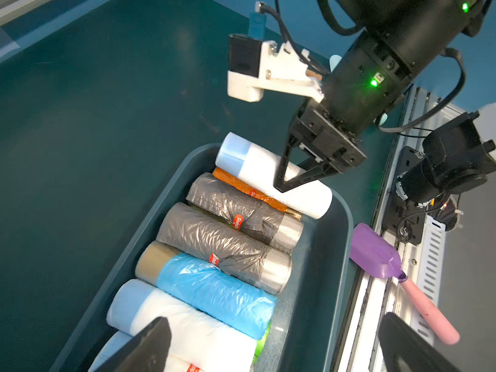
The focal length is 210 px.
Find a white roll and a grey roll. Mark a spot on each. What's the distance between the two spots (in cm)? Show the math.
White roll: pixel (209, 344), depth ≈ 20.3 cm
Grey roll: pixel (267, 223), depth ≈ 25.3 cm
Difference in the image plane ≈ 11.7 cm
Depth difference = 25.3 - 20.3 = 5.0 cm
Total distance = √(difference in the image plane² + depth difference²) = √(11.7² + 5.0²) = 12.7 cm
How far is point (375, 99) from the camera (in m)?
0.175
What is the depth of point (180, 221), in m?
0.229
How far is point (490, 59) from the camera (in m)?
0.464
